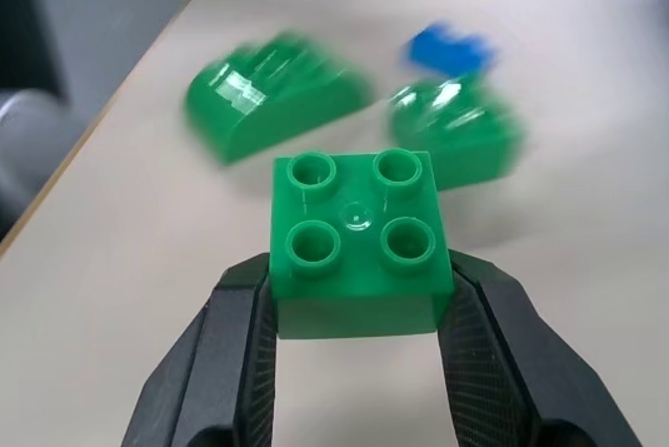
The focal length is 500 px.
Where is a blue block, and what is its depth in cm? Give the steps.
Position in the image: (435, 50)
Endpoints: (412, 38), (489, 65)
Size in pixels = √((489 - 412)² + (65 - 38)²) = 82 px
Physical size ≈ 3.2 cm
Depth = focal length · physical size / size in pixels = 500 · 3.2 / 82 = 19.5 cm
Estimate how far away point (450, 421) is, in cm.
9.0
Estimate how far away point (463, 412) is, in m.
0.08
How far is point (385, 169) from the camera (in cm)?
9.4
